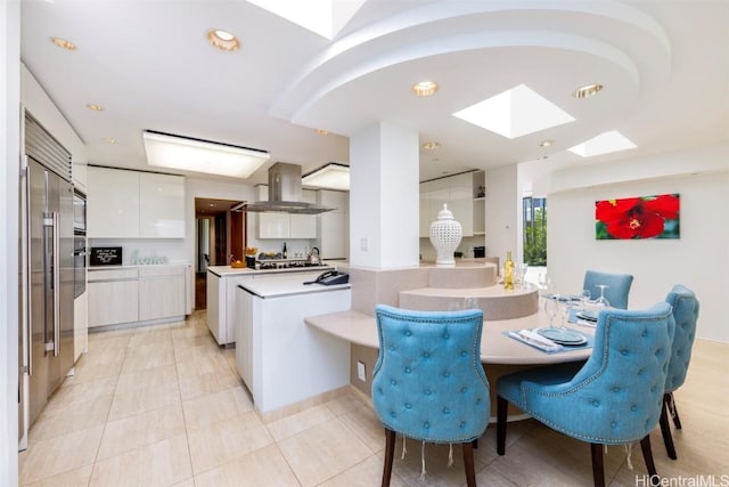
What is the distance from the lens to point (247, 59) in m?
1.78

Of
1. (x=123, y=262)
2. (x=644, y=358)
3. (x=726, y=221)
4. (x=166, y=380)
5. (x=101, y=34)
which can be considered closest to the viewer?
(x=644, y=358)

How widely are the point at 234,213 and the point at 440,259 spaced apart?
5175mm

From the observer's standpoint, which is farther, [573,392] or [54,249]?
[54,249]

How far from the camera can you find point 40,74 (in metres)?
1.94

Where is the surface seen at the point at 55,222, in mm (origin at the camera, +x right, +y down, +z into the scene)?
(-2117, -140, 2023)

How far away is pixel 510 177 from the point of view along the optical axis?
149 inches

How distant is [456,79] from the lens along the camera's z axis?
69.4 inches

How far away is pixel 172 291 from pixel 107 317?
80 cm

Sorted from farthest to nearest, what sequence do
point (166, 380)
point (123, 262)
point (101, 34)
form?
point (123, 262) > point (166, 380) > point (101, 34)

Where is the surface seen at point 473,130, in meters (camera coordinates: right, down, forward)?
(0.97, -1.01, 2.64)

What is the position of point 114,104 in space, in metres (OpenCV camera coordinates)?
(-2.02, -1.12, 2.38)

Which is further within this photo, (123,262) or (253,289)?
(123,262)

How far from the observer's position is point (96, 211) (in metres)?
4.21

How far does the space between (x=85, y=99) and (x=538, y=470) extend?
13.2 feet

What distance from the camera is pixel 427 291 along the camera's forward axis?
7.91 feet

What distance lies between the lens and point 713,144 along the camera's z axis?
3.40m

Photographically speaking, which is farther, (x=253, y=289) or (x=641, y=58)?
(x=253, y=289)

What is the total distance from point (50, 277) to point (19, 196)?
827mm

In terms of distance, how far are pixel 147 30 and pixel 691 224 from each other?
5.81m

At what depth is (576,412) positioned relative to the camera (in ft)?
4.65

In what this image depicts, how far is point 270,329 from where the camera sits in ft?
7.04

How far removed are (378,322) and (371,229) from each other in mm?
1168
